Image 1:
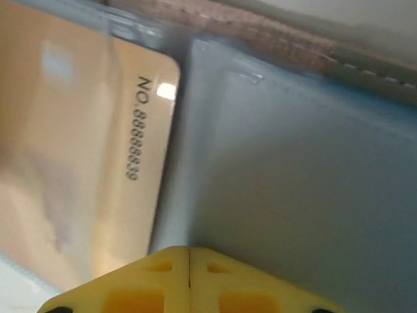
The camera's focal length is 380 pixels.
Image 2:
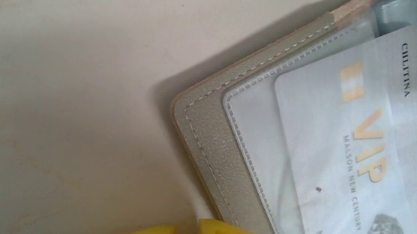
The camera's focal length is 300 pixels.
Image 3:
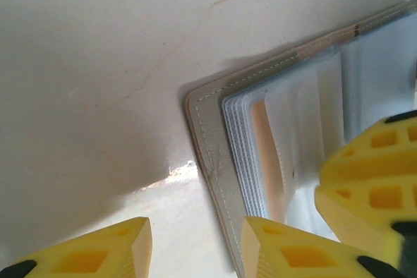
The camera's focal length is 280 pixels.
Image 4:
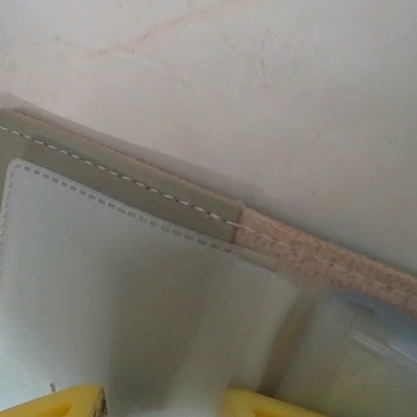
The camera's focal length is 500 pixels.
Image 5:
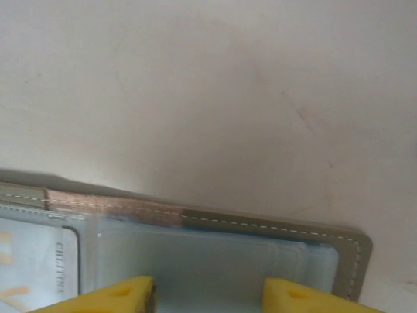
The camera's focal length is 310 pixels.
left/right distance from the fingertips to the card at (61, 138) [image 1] My estimate is 32 mm left.
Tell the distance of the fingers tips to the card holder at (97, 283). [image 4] roughly 28 mm
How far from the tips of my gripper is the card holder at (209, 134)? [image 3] Something like 38 mm.
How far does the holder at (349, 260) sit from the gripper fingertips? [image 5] 45 mm away.
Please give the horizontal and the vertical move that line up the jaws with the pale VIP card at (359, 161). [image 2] 62 mm right and 15 mm up in the tool frame.
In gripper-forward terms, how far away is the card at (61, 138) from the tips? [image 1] 13 mm along the approach axis.
